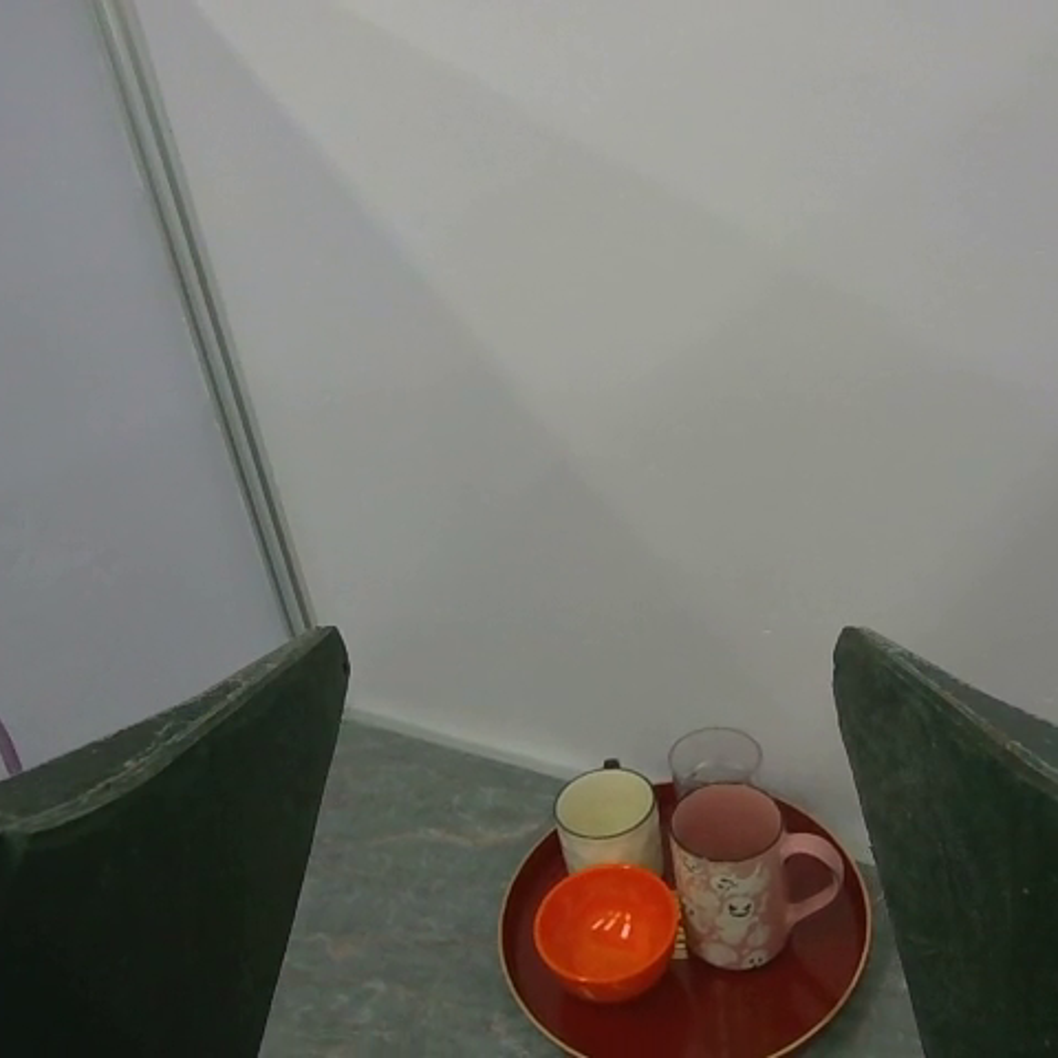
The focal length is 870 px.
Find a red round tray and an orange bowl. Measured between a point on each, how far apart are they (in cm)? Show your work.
Red round tray: at (704, 1012), depth: about 63.4 cm
Orange bowl: at (607, 924), depth: about 68.3 cm
Difference across the image: about 8.4 cm
Depth difference = 68.3 - 63.4 = 4.9 cm
Total distance = sqrt(difference across the image^2 + depth difference^2) = sqrt(8.4^2 + 4.9^2) = 9.7 cm
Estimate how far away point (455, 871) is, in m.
0.810
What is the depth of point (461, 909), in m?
0.767
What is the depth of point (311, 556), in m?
1.034
